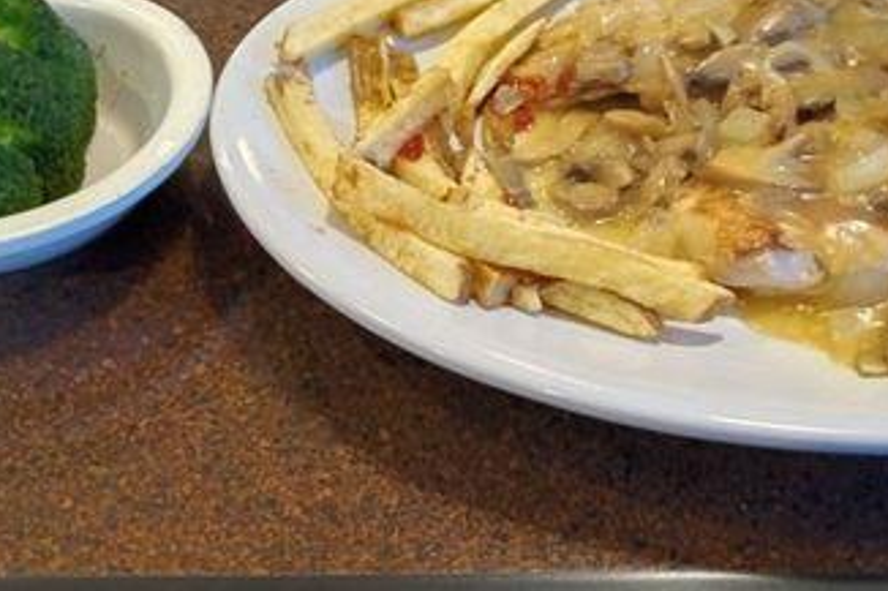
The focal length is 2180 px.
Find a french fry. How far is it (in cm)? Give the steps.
Location: (529, 243)
Endpoints: (336, 183), (725, 303)
Size in pixels = √((725 - 336)² + (303 - 183)²) = 407 px
Actual size ≈ 10.4 cm
Depth = focal length · actual size / size in pixels = 2180 · 10.4 / 407 = 55.7 cm
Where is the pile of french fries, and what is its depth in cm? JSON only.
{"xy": [442, 148], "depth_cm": 61.7}
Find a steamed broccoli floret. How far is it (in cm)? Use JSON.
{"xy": [39, 110], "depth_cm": 58.6}
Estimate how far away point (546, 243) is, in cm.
55.6
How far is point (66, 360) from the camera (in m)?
0.58
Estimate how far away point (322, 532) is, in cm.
53.7
